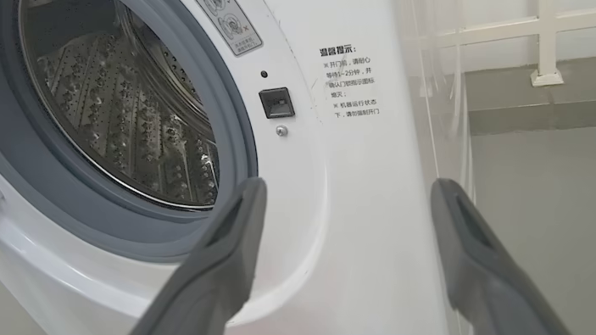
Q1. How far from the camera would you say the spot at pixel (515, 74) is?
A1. roughly 94.9 cm

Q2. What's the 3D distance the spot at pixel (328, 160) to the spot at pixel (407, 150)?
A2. roughly 5.3 cm

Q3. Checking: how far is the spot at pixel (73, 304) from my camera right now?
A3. roughly 52.4 cm

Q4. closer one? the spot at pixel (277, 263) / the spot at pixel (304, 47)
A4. the spot at pixel (304, 47)

